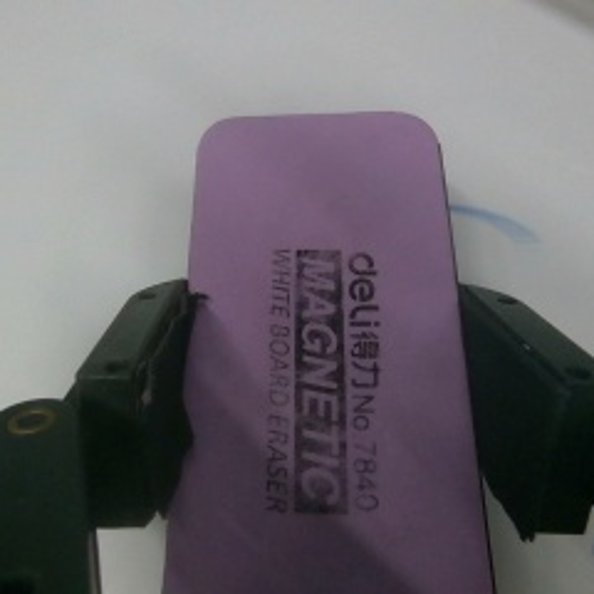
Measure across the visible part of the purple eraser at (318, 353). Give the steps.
True size ≈ 4.2 cm
Opposite edges: (189, 353), (461, 353)
Apparent size = 461 − 189 = 272 px
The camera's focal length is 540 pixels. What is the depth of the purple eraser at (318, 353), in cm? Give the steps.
Distance = focal length × true size / apparent size = 540 × 4.2 / 272 = 8.3 cm
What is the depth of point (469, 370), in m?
0.08
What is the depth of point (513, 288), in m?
0.13
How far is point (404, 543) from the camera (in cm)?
7.4
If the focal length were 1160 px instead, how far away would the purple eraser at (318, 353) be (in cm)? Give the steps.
Distance = focal length × true size / apparent size = 1160 × 4.2 / 272 = 17.9 cm
